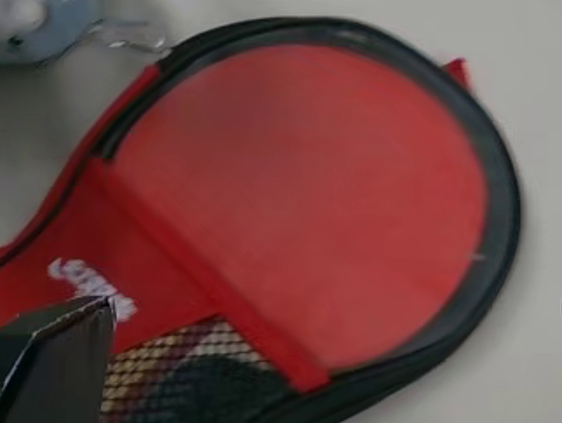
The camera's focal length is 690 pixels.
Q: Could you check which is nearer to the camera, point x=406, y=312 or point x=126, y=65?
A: Point x=406, y=312.
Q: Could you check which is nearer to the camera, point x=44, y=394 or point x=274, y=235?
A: Point x=44, y=394.
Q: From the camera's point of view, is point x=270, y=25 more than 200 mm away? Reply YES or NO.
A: YES.
